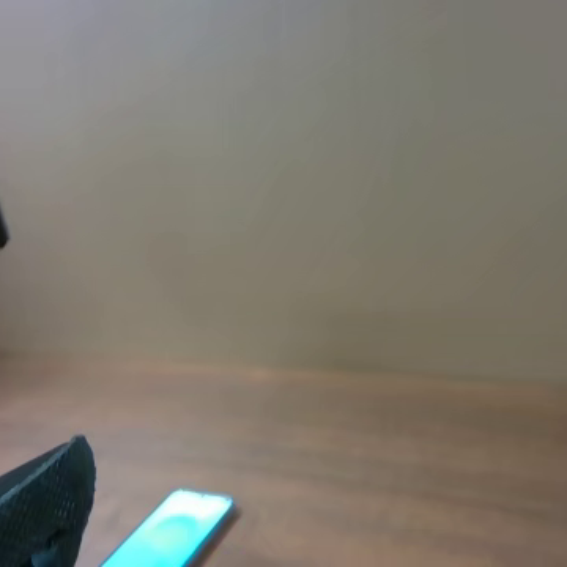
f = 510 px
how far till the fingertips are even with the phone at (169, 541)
The approach-axis offset between the TCP and the phone at (169, 541) is 218 mm.

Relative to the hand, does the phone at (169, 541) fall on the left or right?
From the hand's current position, the phone at (169, 541) is to the left.

